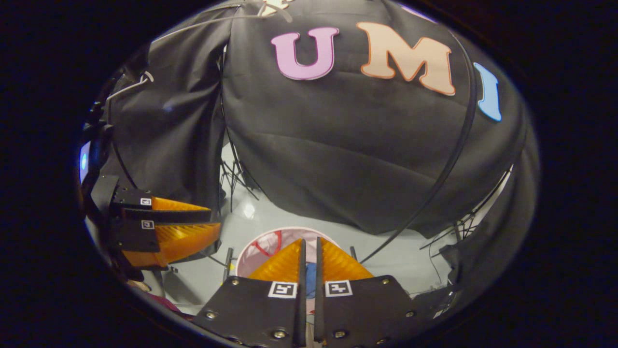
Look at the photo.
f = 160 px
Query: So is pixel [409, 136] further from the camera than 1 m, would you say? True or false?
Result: false
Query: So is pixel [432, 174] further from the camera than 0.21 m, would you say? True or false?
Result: true
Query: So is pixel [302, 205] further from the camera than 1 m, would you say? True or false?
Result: false
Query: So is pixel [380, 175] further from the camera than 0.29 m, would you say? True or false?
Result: true
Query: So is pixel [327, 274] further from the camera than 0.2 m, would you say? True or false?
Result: false
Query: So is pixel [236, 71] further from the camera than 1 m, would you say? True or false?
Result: false
